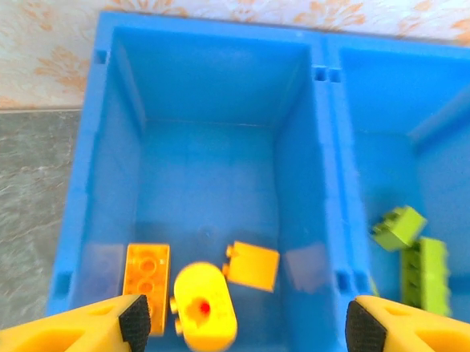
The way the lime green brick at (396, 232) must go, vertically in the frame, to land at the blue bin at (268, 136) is up.
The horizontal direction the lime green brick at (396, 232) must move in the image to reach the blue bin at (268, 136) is left.
